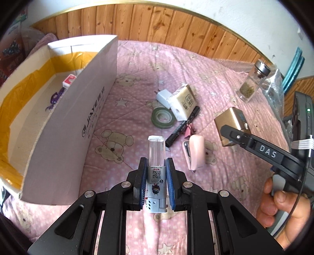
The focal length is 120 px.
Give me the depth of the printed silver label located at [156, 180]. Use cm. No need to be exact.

11 cm from the camera.

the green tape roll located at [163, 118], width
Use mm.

Something like 50 mm.

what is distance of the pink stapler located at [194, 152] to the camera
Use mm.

That's 186 mm.

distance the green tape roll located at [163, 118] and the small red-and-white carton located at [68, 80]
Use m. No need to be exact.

Somewhere around 0.24 m.

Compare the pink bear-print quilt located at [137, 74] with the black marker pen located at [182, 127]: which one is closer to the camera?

The black marker pen, it seems.

